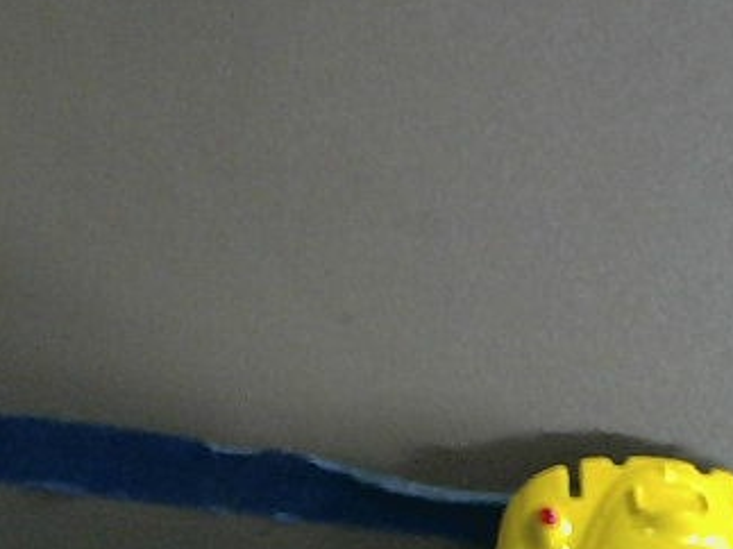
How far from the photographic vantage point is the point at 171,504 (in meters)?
0.155

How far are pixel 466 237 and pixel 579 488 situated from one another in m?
0.039

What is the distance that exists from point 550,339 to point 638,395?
0.016 metres

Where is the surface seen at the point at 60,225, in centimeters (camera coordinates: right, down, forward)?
(-4.1, -0.7, 15.1)

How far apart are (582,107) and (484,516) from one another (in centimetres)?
6.1

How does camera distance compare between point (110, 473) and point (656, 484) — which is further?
point (110, 473)

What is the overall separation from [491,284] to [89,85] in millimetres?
61

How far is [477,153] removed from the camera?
147mm

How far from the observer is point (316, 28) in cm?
14.6

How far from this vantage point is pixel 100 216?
150 mm

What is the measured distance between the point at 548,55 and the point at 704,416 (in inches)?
2.28

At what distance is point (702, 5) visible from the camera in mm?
143

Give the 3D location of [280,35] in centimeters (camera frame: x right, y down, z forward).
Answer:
(-1.2, -3.3, 14.6)

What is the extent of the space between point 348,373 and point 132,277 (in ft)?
0.107

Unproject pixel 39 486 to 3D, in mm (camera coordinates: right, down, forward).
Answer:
(-46, 30, 156)

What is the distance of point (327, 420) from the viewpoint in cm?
15.3

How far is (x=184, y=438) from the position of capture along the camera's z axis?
154 millimetres

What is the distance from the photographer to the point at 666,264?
0.487 feet

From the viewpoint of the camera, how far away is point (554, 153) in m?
0.147
